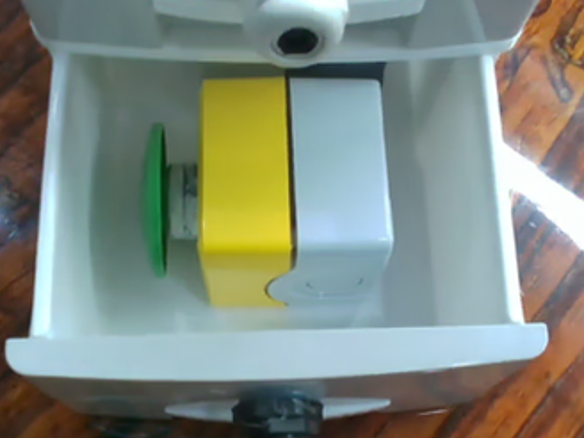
The small yellow block: how wide, in mm? Answer in a sentence.
The small yellow block has a width of 30 mm.
How long is the small yellow block from one end to the other, in mm? Answer in a sentence.
Based on the photo, the length of the small yellow block is estimated at 83 mm.
Give me the range from the camera to the small yellow block. Use mm. Answer in a sentence.
Measured from the camera, the small yellow block is 268 mm away.
